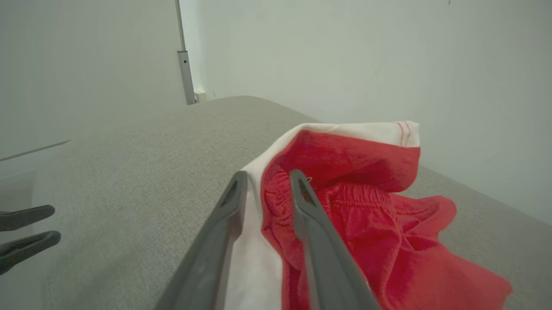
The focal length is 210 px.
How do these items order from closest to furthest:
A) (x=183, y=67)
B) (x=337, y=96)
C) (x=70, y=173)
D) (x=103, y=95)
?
(x=70, y=173), (x=337, y=96), (x=103, y=95), (x=183, y=67)

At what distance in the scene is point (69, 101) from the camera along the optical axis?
2.374 ft

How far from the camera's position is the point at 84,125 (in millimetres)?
787

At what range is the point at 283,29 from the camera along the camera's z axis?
628mm

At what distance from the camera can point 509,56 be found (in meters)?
0.331

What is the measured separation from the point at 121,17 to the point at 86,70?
226 millimetres

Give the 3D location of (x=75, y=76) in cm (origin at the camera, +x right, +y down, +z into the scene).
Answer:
(-70.4, -32.7, 70.6)

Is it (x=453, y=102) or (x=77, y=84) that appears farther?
(x=77, y=84)

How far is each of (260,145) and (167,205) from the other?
6.32 inches

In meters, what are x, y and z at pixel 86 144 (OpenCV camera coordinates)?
(-0.343, -0.047, 0.371)

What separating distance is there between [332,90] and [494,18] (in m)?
0.334

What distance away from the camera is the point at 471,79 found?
37.9 centimetres

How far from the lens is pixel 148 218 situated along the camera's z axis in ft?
0.751

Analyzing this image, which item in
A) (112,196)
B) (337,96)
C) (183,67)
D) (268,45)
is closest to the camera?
(112,196)

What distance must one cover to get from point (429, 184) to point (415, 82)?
11.14 inches

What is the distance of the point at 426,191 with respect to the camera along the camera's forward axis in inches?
10.26

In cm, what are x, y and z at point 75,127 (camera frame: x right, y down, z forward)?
(-75.8, -16.4, 76.7)

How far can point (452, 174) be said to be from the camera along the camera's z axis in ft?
1.489

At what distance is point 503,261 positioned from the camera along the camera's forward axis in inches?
7.14

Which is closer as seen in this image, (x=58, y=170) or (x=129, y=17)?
(x=58, y=170)

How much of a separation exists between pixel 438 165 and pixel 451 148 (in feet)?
0.149

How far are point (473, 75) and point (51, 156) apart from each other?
762 mm
